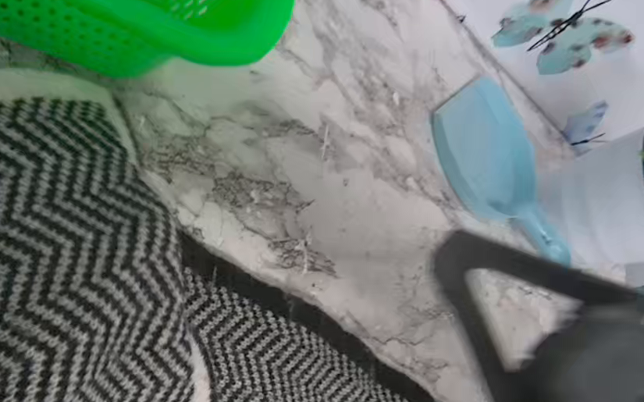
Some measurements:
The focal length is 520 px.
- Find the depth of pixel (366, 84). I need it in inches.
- Approx. 19.6 inches
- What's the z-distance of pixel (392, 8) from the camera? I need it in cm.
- Approx. 55.7 centimeters
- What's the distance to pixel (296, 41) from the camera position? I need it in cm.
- Approx. 44.4 centimeters
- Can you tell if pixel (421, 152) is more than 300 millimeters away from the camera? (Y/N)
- Y
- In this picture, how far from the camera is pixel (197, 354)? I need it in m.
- Approx. 0.255 meters
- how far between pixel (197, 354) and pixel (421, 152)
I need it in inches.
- Approx. 13.3 inches
